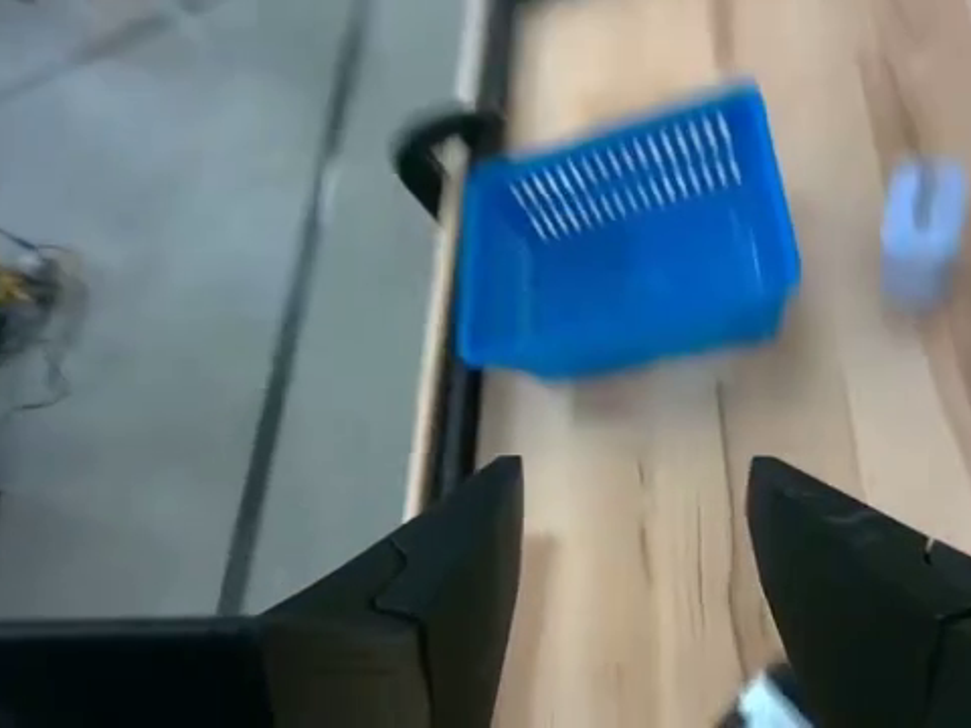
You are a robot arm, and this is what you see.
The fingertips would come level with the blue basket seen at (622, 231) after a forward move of 0.268 m.
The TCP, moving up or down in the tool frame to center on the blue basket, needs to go 0.004 m up.
